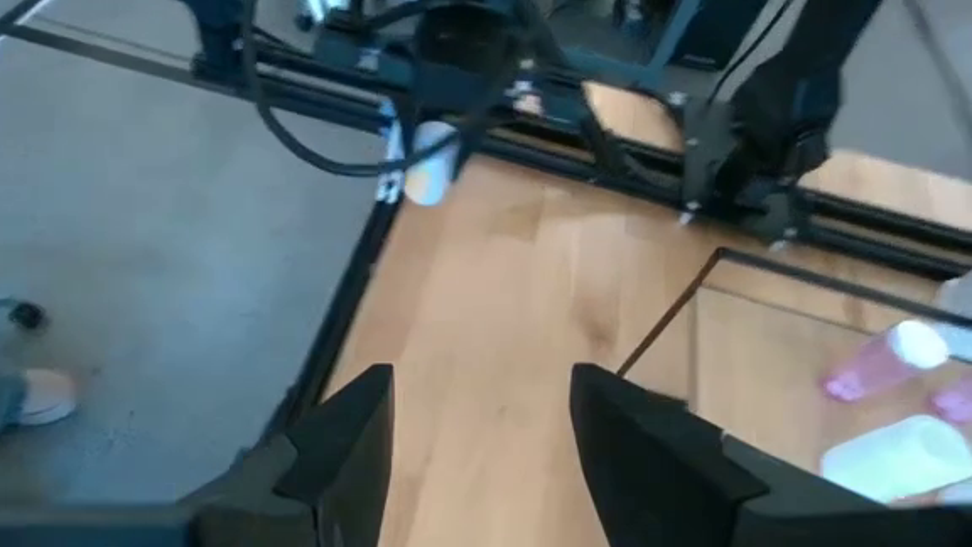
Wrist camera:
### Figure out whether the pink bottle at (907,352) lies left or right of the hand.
right

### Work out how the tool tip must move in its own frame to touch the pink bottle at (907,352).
Right by 241 mm, then down by 71 mm, then forward by 164 mm.

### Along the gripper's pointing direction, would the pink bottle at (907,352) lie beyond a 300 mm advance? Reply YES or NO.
NO.

